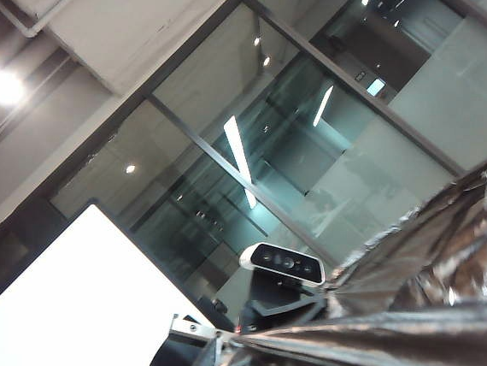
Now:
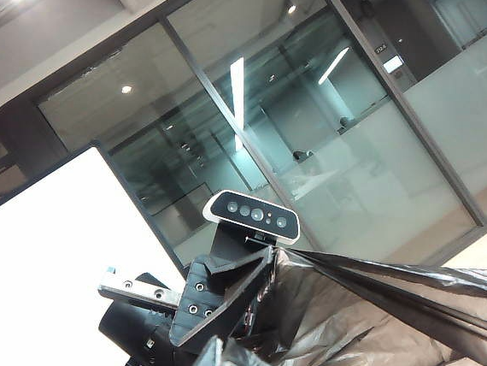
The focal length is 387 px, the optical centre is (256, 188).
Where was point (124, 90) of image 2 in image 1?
[128, 170]
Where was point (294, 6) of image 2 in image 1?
[268, 58]
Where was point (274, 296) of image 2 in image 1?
moved
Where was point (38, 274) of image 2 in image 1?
[60, 335]
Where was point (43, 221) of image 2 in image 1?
[56, 284]
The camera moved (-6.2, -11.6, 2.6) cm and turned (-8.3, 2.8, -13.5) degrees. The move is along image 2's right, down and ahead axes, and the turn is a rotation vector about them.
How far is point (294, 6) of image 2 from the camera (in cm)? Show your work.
Same point in image 1: (268, 58)
Lens distortion: small
Corrected for the turn = (268, 58) rotated by (8.3, -2.8, 13.5) degrees = (288, -2)
Disparity in y = -2 - 6 = -8 px, too small to triangulate
Depth by eye ≈ 320.7 cm
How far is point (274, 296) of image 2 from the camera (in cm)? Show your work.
Same point in image 1: it moved, so can't triangulate
Depth by eye ≈ 19.8 cm
